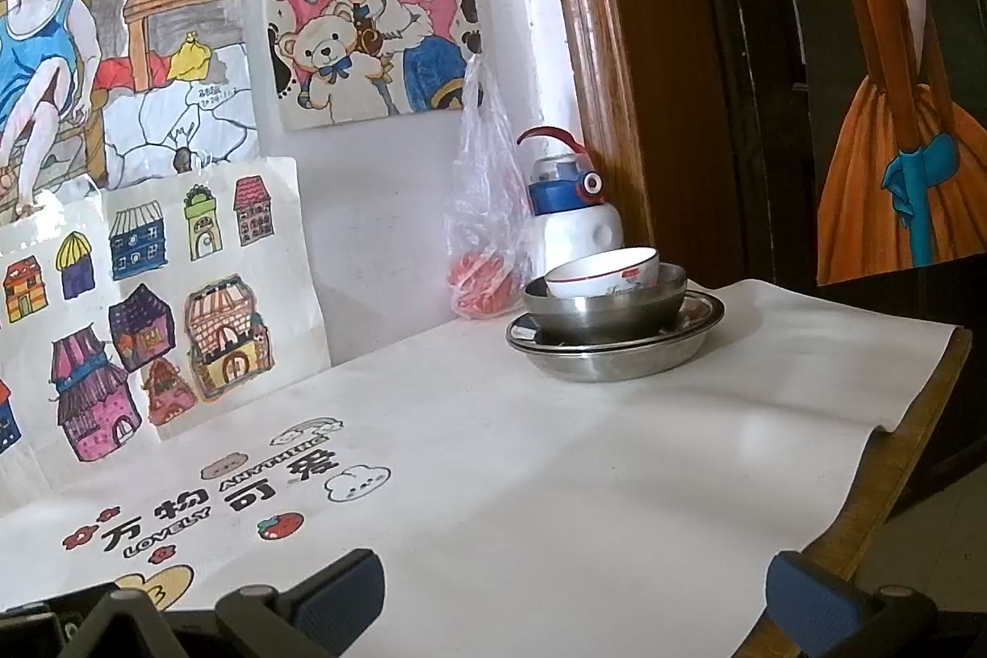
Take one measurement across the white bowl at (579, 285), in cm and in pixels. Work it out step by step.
True size ~ 8.5 cm
Opposite edges: (545, 283), (659, 264)
Apparent size = sqrt((659 - 545)**2 + (283 - 264)**2) = 116 px
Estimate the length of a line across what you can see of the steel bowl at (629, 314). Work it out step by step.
True size ~ 11.1 cm
Opposite edges: (531, 315), (684, 298)
Apparent size = sqrt((684 - 531)**2 + (315 - 298)**2) = 154 px
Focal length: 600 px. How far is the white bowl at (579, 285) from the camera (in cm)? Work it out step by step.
Distance = focal length * true size / apparent size = 600 * 8.5 / 116 = 44.0 cm
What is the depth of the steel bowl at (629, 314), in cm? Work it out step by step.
Distance = focal length * true size / apparent size = 600 * 11.1 / 154 = 43.2 cm
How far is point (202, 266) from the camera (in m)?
0.45
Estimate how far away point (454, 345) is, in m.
0.56
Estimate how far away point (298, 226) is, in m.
0.51
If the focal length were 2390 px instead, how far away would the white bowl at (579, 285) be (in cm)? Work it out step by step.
Distance = focal length * true size / apparent size = 2390 * 8.5 / 116 = 175.1 cm
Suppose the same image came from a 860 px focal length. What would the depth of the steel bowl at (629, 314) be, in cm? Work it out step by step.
Distance = focal length * true size / apparent size = 860 * 11.1 / 154 = 62.0 cm
